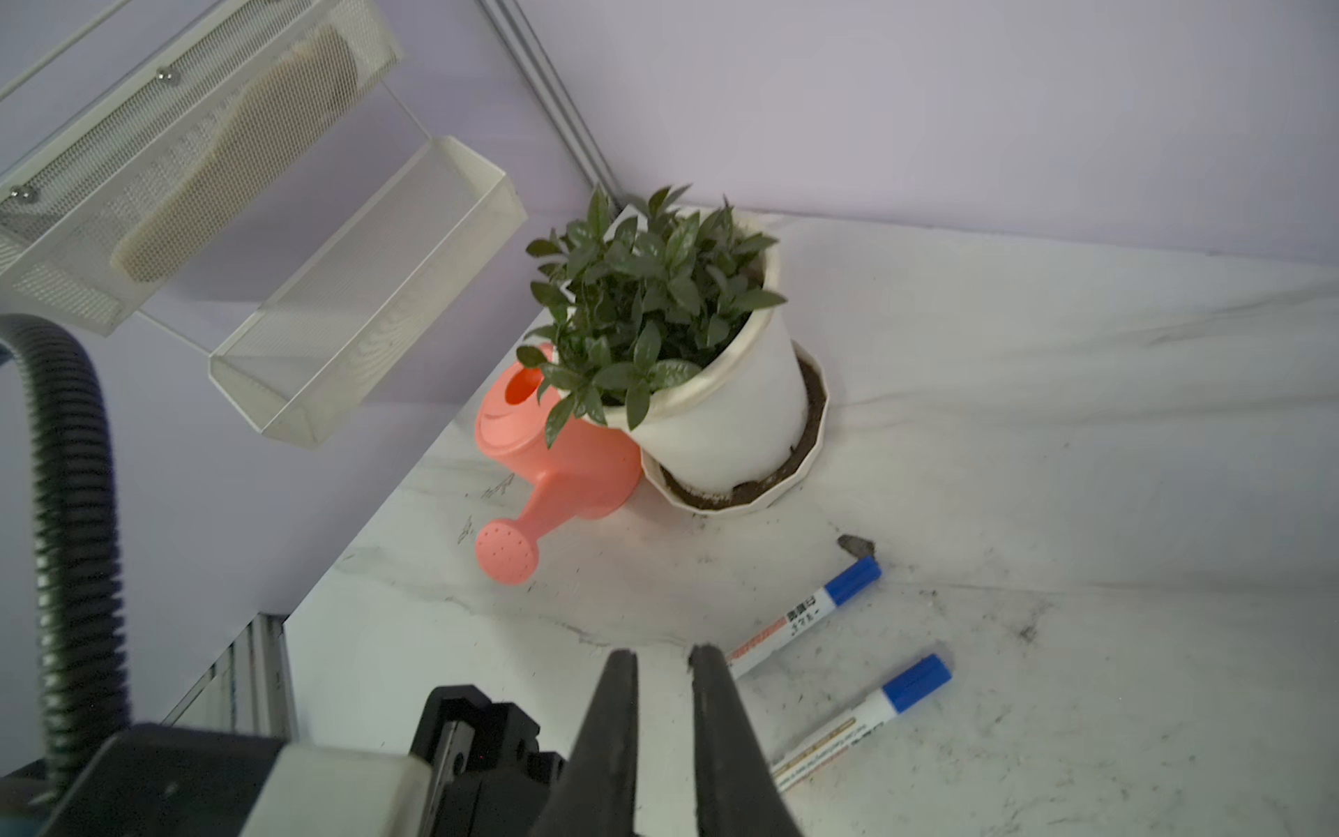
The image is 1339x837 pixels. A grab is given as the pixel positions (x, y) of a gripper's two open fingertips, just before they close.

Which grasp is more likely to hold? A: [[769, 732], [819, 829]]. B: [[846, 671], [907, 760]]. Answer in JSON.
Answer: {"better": "B", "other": "off_balance"}

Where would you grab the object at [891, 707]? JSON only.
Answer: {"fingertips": [[842, 687], [886, 760]]}

